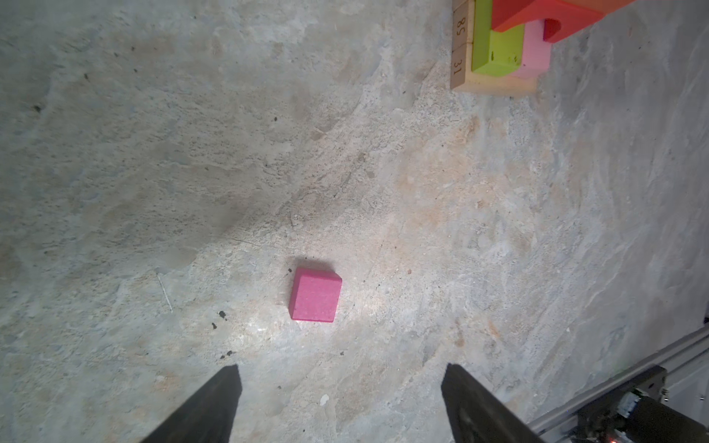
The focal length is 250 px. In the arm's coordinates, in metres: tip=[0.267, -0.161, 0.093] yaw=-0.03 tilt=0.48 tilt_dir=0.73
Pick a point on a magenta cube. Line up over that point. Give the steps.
Magenta cube: pixel (315, 294)
Where the gripper would land: (300, 303)
Gap right in the image: about 0.010 m
Gap up in the image: about 0.005 m
Image right, in the arm's axes = (cos(yaw), sin(yaw)) = (cos(-0.03), sin(-0.03)) = (1.000, -0.030)
Image up, in the arm's axes = (-sin(yaw), cos(yaw)) = (0.030, 1.000)
Move = gap right * image right + gap up * image up = 0.010 * (1.000, -0.030) + 0.005 * (0.030, 1.000) = (0.010, 0.005) m
New position = tip + move = (0.267, -0.161) + (0.010, 0.005) = (0.277, -0.156) m
Distance to move = sqrt(0.010^2 + 0.005^2) = 0.011 m
Lined up before the move (within 0.02 m)? 0.011 < 0.02, so yes
